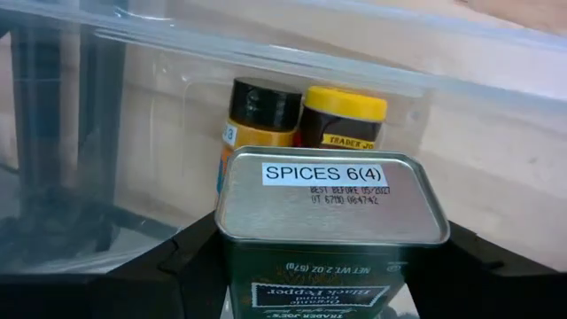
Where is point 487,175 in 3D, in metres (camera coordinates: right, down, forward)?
(0.143, 0.009, 0.201)

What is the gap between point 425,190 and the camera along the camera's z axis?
0.080 m

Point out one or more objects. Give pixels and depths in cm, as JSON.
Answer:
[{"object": "green spice tin", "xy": [330, 221], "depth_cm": 7.2}, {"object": "black-capped jar", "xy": [260, 120], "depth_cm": 16.7}, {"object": "yellow-capped jar", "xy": [341, 120], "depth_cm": 16.5}]

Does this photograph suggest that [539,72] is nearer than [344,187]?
No

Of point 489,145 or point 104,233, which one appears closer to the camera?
point 489,145

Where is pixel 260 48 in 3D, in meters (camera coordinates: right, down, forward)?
(-0.018, -0.080, 0.200)

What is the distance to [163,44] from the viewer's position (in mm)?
211

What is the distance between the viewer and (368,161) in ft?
0.282

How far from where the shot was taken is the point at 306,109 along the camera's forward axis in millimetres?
176

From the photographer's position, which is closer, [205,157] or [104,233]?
[205,157]

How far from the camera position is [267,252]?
0.070 metres

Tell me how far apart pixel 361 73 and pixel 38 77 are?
10.19 inches

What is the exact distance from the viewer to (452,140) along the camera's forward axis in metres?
0.197

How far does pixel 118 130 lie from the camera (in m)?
0.243

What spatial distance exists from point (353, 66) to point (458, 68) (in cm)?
6.6

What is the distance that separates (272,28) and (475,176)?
0.578 feet

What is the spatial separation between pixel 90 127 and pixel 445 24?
28.1cm

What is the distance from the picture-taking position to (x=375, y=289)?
8.5 centimetres
